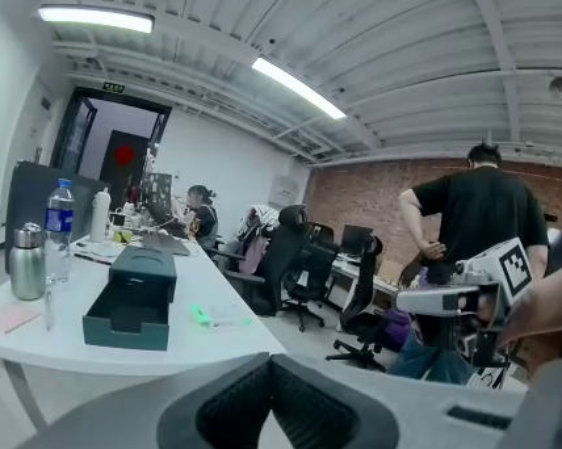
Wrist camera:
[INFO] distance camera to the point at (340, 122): 9 ft
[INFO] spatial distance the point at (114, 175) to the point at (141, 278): 13 ft
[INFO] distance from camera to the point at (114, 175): 10 ft
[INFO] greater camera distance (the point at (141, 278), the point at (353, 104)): The point at (353, 104)
